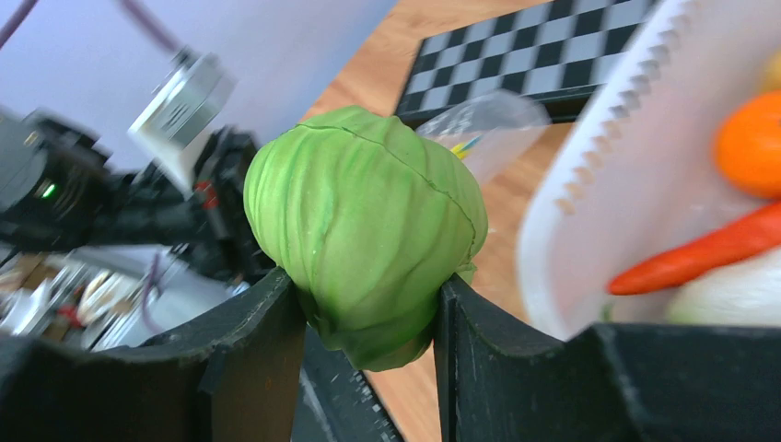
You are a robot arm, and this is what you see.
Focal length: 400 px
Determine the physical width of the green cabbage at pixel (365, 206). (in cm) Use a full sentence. The green cabbage at pixel (365, 206) has a width of 6.4 centimeters.
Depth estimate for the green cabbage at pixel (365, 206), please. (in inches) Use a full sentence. The green cabbage at pixel (365, 206) lies at roughly 4.2 inches from the camera.
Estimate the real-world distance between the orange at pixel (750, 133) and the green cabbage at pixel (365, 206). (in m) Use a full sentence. The distance from the orange at pixel (750, 133) to the green cabbage at pixel (365, 206) is 0.301 meters.
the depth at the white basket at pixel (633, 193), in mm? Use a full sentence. The range from the camera to the white basket at pixel (633, 193) is 282 millimeters.
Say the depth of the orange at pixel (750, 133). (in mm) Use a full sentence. From the lens, the orange at pixel (750, 133) is about 264 millimeters away.
